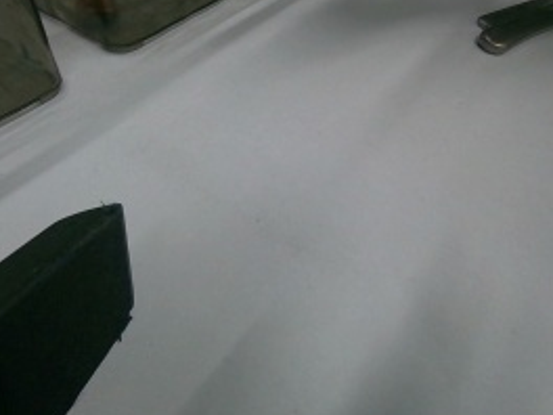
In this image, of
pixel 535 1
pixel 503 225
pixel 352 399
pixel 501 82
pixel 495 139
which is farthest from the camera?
pixel 535 1

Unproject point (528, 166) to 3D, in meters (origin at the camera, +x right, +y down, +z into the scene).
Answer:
(0.105, -0.017, 0.181)

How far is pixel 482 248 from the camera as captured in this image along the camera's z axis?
15.5 cm

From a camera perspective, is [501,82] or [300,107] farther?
[501,82]

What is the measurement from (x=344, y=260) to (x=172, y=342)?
0.191 ft

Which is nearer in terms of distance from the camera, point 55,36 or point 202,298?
point 202,298

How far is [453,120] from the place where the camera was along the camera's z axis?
196 millimetres

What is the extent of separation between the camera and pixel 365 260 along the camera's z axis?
0.150 metres

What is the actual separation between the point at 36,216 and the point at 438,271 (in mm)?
134

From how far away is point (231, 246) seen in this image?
0.151 meters

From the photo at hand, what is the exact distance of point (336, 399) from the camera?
123 millimetres

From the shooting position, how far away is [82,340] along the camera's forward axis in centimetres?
7.5

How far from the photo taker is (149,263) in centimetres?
14.6

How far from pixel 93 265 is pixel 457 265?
11.8 centimetres

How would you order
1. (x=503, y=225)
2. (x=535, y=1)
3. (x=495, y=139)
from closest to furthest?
(x=503, y=225) → (x=495, y=139) → (x=535, y=1)

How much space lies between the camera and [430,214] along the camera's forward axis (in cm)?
16.3

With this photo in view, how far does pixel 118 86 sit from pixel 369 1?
15.3 centimetres

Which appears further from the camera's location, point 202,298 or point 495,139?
point 495,139

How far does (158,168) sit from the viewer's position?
0.171 meters

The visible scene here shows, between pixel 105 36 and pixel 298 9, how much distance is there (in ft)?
0.338

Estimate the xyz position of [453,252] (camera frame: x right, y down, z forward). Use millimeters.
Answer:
(61, 15, 153)

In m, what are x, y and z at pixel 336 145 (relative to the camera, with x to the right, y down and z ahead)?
(0.025, -0.025, 0.182)
